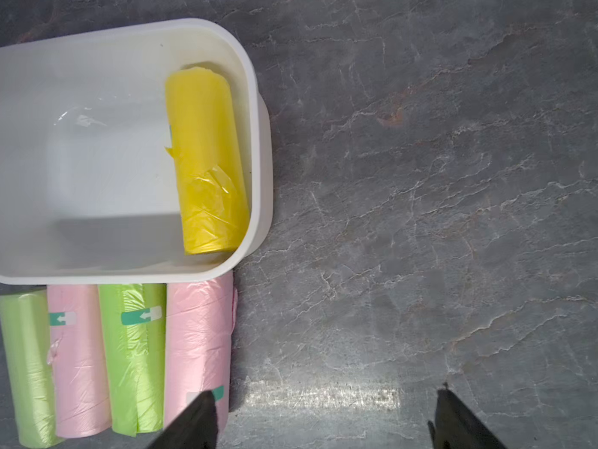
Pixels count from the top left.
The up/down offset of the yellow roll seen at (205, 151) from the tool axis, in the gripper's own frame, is 2.0 inches up.
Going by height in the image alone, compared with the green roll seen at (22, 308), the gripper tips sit lower.
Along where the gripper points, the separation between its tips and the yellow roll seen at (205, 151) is 6.1 inches.
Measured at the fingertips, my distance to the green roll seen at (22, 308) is 11.4 inches.
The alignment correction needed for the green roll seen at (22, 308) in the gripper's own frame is 9.9 inches to the left and 2.5 inches down.
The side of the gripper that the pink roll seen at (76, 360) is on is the left.
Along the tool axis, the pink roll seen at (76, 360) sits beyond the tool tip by 4.3 inches.
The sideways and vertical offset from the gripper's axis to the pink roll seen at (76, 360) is 8.0 inches to the left and 3.8 inches down.
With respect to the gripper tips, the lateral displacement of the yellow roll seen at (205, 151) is 3.4 inches to the left.
